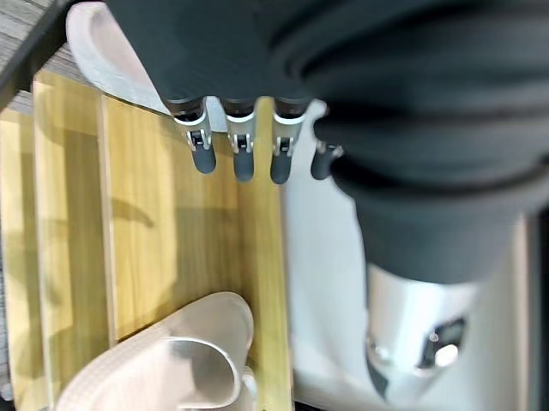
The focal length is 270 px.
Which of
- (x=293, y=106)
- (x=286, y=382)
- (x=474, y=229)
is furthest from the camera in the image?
(x=286, y=382)

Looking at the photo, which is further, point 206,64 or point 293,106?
point 293,106

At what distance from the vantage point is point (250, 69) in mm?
79

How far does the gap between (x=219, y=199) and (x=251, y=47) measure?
35.9 centimetres

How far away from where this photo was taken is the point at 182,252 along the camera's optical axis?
351 millimetres

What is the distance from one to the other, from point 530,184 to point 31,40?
0.454m

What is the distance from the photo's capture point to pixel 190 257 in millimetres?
363

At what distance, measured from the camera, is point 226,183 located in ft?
1.417

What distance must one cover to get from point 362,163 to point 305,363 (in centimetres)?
44.9

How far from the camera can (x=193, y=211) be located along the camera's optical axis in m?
0.376

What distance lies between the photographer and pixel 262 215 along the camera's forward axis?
43.7 centimetres

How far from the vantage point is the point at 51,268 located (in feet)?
1.182

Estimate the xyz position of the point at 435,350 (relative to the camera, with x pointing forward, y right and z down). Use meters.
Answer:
(0.089, 0.052, 0.043)

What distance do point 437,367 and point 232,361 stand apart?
0.247m

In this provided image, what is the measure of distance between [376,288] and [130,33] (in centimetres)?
10.1

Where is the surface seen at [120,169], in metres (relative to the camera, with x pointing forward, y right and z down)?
(0.290, -0.174, -0.057)

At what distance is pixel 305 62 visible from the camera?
6.6 cm

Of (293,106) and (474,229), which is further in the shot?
(293,106)

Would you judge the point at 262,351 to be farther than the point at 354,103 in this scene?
Yes

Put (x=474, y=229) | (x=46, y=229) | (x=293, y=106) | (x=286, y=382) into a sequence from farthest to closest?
(x=286, y=382) > (x=46, y=229) > (x=293, y=106) > (x=474, y=229)

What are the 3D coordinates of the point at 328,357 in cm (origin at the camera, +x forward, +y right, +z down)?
(42.9, 7.8, 21.9)

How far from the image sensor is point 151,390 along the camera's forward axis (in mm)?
274
